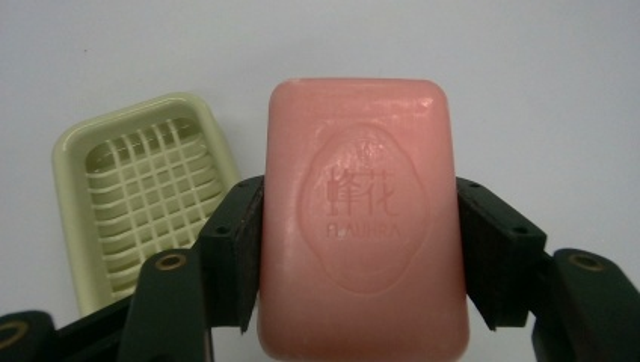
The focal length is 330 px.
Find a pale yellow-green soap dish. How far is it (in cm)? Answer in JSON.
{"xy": [145, 171], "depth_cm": 18.4}
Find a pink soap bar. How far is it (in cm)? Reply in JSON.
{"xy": [363, 296], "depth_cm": 7.6}
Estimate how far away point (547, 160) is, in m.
0.218
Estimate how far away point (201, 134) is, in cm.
19.1
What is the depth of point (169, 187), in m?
0.181
